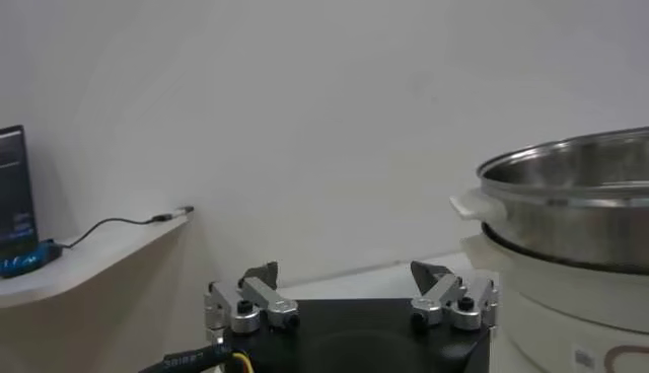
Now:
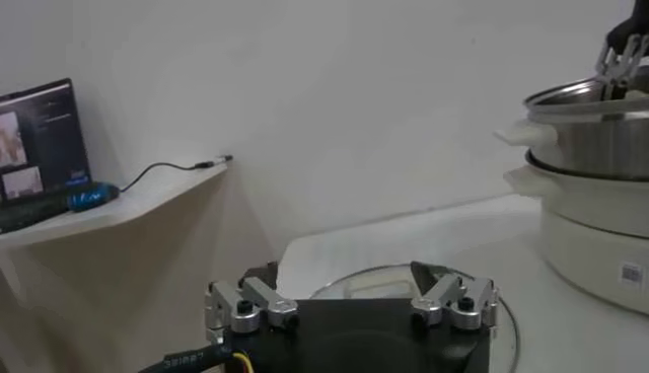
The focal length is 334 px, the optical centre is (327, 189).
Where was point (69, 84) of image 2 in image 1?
[20, 131]
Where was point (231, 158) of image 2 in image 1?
[192, 209]
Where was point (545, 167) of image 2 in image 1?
[497, 240]
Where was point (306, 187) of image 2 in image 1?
[270, 240]
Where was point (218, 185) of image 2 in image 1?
[176, 240]
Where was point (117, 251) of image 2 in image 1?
[63, 308]
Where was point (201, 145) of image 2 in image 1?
[160, 196]
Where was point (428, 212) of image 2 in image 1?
[394, 266]
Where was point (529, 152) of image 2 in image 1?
[483, 222]
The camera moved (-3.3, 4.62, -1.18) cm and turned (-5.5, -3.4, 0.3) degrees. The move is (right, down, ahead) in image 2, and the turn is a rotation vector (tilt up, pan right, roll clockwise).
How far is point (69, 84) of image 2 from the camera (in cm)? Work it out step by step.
Match in image 1: (20, 131)
Lens distortion: small
Corrected for the turn = (20, 131) rotated by (5.5, 3.4, -0.3) degrees = (49, 103)
Disparity in x = 49 − 69 = -20 px
Pixels from centre = 49 − 327 = -278 px
Depth = (focal length × move right − pixels from centre × move ahead) ÷ disparity = (334 × (-3.3) − (-278) × (-1.18)) ÷ (-20) = (-1102.2 − 328.04) ÷ (-20) = -1430.24 ÷ (-20) = 71.5 cm
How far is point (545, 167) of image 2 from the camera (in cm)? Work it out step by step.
Match in image 1: (497, 240)
Lens distortion: small
Corrected for the turn = (497, 240) rotated by (5.5, 3.4, -0.3) degrees = (521, 208)
Disparity in y = 208 − 167 = 41 px
Pixels from centre = 208 − 189 = 19 px
Depth = (focal length × move down − pixels from centre × move ahead) ÷ disparity = (334 × 4.62 − 19 × (-1.18)) ÷ 41 = (1543.08 − (-22.42)) ÷ 41 = 1565.5 ÷ 41 = 38.2 cm
